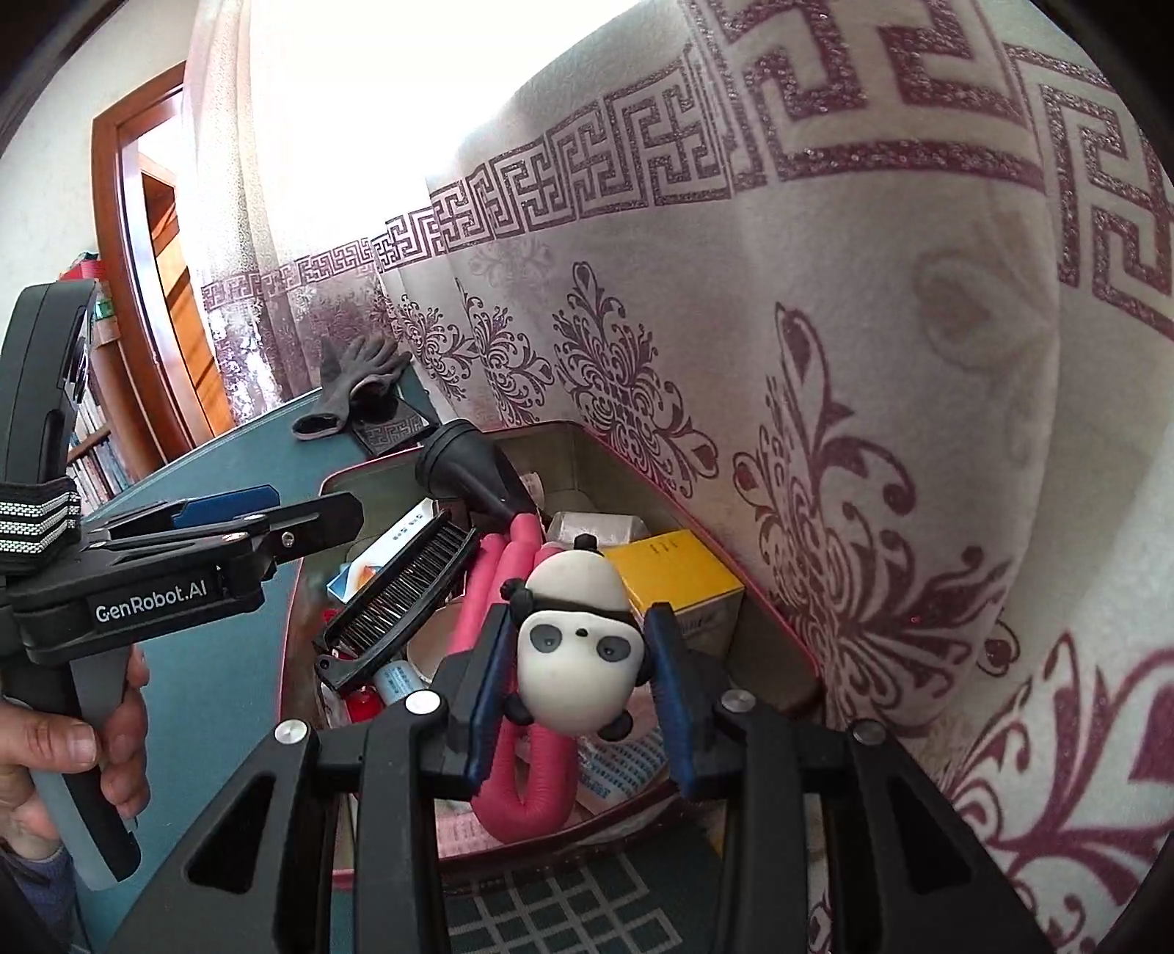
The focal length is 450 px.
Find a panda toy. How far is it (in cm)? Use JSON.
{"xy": [580, 643], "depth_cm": 9.9}
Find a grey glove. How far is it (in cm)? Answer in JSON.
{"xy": [368, 369], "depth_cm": 53.2}
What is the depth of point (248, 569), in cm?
9.3
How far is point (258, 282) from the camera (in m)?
0.57
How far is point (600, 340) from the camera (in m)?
0.21
